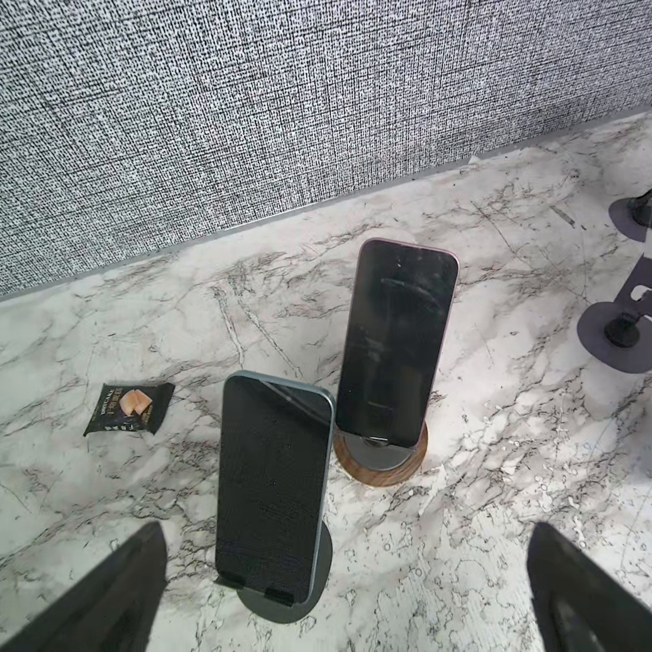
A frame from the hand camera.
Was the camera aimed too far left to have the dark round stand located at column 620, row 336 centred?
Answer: yes
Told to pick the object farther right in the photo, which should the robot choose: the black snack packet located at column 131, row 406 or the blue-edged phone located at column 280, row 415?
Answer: the blue-edged phone
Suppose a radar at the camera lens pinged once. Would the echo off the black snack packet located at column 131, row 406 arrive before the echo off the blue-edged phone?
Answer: no
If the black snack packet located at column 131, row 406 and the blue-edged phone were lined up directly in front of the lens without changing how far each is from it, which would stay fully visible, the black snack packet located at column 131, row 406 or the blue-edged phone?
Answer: the blue-edged phone
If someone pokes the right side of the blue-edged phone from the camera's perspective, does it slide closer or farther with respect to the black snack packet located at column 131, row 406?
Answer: closer
